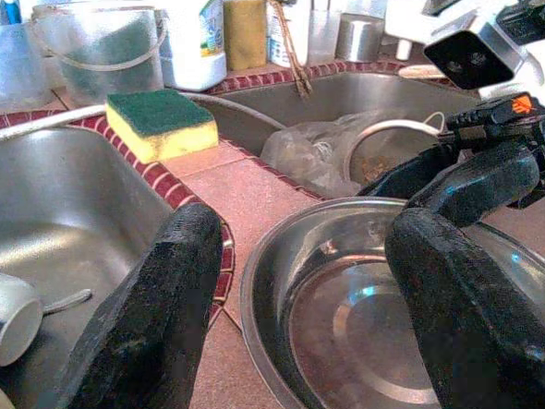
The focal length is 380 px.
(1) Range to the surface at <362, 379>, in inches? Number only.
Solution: 6.0
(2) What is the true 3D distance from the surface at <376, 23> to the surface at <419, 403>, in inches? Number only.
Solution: 24.2
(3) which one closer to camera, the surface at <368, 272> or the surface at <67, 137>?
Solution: surface at <368, 272>
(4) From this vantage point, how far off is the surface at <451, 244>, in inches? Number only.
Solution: 3.1
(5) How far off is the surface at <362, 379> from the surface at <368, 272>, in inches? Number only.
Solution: 2.4
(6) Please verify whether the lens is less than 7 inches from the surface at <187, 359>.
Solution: yes
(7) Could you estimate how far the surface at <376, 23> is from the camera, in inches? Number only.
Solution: 24.1
